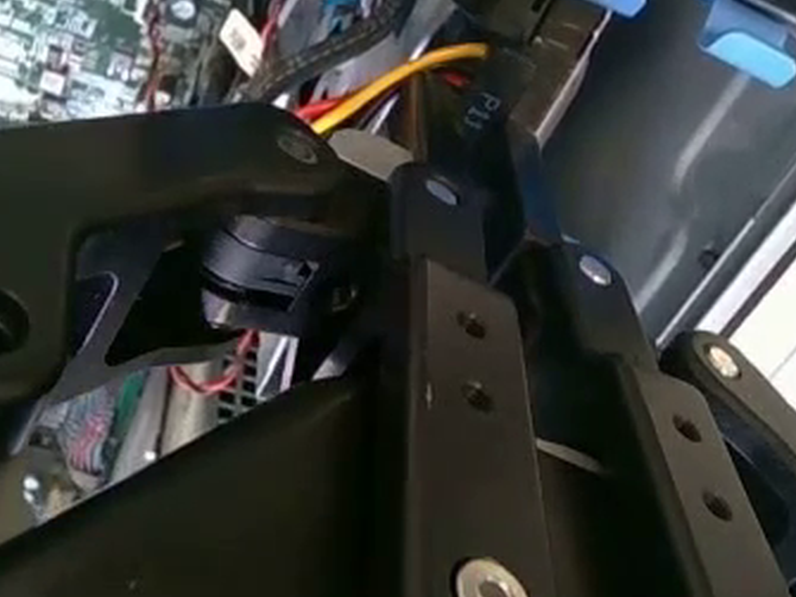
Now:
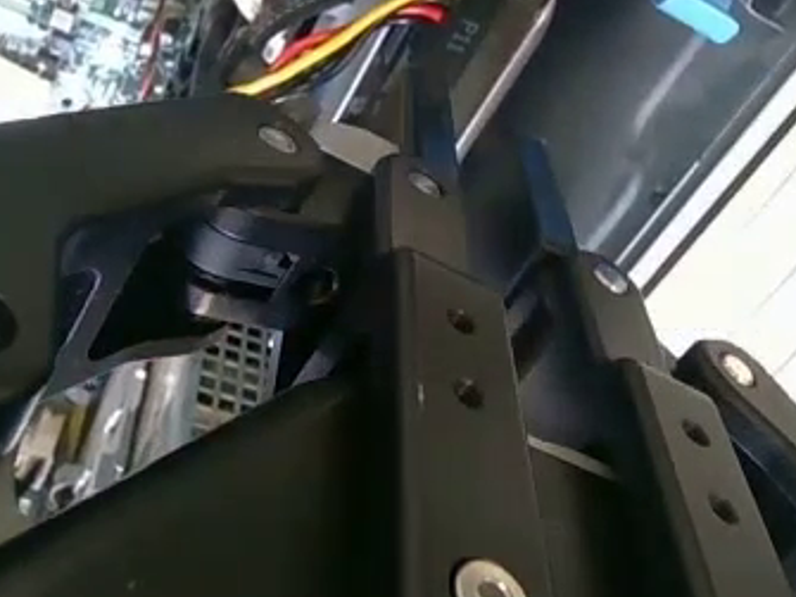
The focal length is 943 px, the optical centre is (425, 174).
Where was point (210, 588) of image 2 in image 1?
on the gripper
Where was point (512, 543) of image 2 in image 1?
on the gripper
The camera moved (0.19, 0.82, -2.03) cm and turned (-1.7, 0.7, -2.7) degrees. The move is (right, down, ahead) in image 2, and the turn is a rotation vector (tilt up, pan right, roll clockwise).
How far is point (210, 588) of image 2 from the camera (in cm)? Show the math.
Match in image 1: it moves with the camera, so can't triangulate
Depth ≈ 6.3 cm
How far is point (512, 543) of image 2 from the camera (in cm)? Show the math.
Match in image 1: it moves with the camera, so can't triangulate
Depth ≈ 6.9 cm
